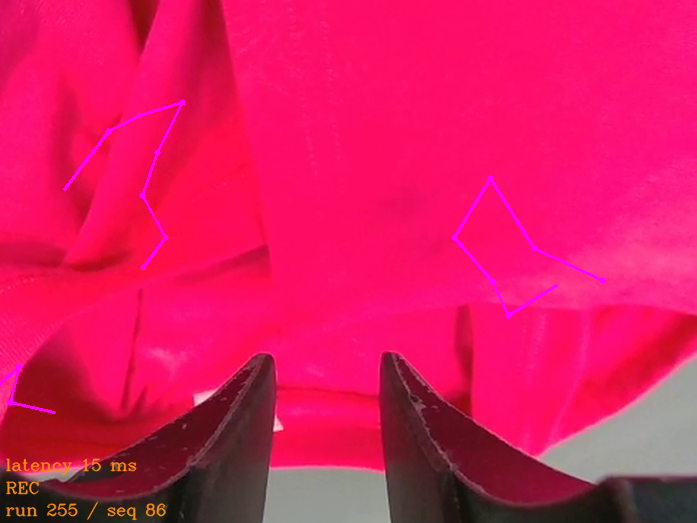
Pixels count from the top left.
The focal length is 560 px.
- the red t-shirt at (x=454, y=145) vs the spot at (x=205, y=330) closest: The red t-shirt at (x=454, y=145).
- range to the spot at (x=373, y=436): 204mm.
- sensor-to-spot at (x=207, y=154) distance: 146mm.
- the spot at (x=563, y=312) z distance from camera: 193mm.
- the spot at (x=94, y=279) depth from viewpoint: 137mm.
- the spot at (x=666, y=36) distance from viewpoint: 142mm.
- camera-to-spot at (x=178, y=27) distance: 122mm.
